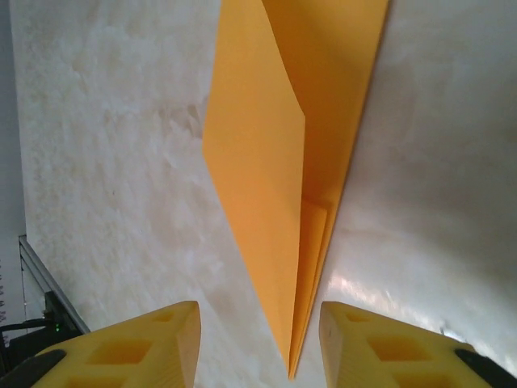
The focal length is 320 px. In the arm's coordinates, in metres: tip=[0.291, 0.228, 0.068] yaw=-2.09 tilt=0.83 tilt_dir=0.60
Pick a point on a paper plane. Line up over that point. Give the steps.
Paper plane: at (283, 153)
Where the gripper would land: (355, 269)
Offset right in the image ≈ -0.037 m
Offset up in the image ≈ 0.048 m
Image right, in the arm's axes = (cos(yaw), sin(yaw)) = (cos(-2.09), sin(-2.09)) = (-0.496, -0.868)
Image up, in the arm's axes = (-sin(yaw), cos(yaw)) = (0.868, -0.496)
Move = offset right × image right + offset up × image up = -0.037 × (-0.496, -0.868) + 0.048 × (0.868, -0.496) = (0.060, 0.008) m
Goal = tip + move = (0.291, 0.228) + (0.060, 0.008) = (0.351, 0.236) m
Length of the move = √(0.060² + 0.008²) = 0.061 m
Lined up to begin with (within 0.02 m)? 0.061 ≥ 0.02, so no
